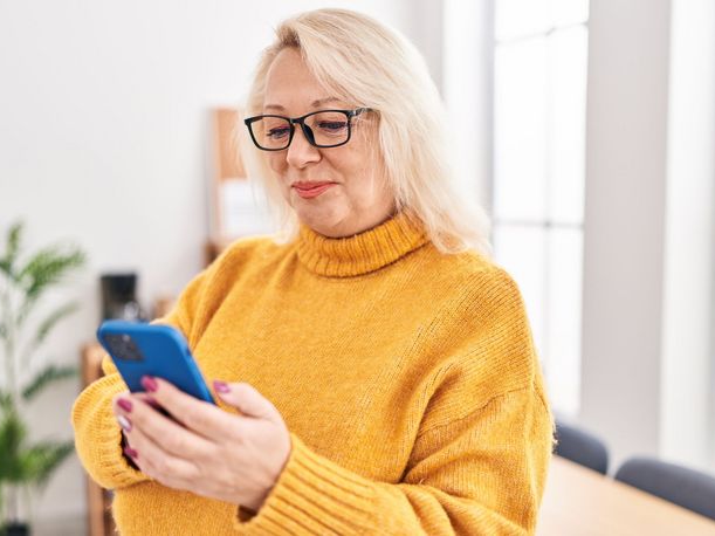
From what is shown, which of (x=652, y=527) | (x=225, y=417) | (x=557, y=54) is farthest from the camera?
(x=557, y=54)

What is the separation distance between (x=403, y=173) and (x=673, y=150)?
161 centimetres

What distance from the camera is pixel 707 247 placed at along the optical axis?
2544 millimetres

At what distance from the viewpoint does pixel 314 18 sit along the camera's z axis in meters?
1.14

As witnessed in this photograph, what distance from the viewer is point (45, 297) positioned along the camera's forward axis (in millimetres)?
3481

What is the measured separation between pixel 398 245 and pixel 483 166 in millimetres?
2815

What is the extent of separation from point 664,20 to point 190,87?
6.85 ft

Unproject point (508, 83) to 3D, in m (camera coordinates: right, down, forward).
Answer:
(0.72, -0.87, 3.76)

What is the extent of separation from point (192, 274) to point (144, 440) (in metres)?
2.98

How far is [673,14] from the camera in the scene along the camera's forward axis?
242cm

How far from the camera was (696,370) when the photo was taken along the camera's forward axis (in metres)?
2.58

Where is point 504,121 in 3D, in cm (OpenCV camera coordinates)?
(71, -71, 380)

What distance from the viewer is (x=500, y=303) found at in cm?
104

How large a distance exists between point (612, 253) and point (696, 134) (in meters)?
0.48

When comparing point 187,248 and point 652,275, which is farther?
point 187,248

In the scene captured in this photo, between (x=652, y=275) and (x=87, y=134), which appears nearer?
(x=652, y=275)

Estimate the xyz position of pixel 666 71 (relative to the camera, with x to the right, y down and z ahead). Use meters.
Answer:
(0.95, -0.61, 2.45)

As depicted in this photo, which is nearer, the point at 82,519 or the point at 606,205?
the point at 606,205

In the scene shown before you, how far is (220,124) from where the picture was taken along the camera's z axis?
3.66 meters

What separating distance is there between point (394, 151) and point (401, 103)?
0.22 feet

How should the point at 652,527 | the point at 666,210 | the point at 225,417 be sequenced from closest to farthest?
the point at 225,417 → the point at 652,527 → the point at 666,210

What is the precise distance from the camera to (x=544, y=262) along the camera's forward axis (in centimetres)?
349

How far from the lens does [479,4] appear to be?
3.86 metres
